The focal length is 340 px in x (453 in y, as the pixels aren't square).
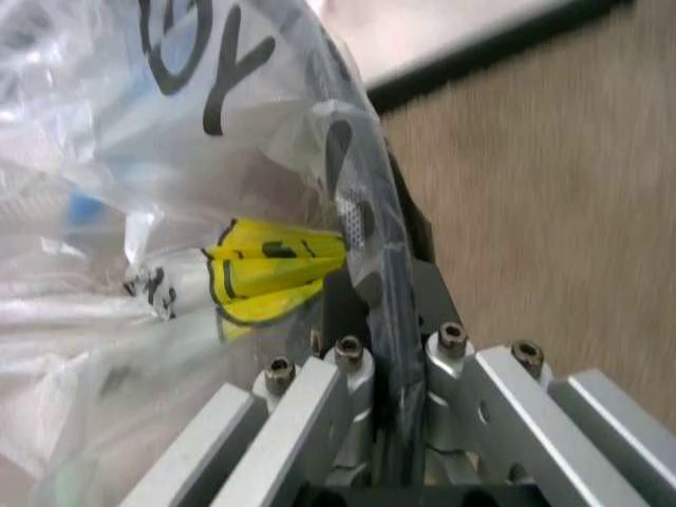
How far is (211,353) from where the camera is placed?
0.436 feet

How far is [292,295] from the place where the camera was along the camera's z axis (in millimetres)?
131

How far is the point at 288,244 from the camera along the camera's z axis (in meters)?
0.134

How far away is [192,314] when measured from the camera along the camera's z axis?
0.438ft

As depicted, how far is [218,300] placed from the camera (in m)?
0.131

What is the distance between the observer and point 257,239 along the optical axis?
0.136 meters

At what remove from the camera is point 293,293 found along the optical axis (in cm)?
13.1

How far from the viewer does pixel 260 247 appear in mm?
133

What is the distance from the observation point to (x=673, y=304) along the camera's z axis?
0.353 meters
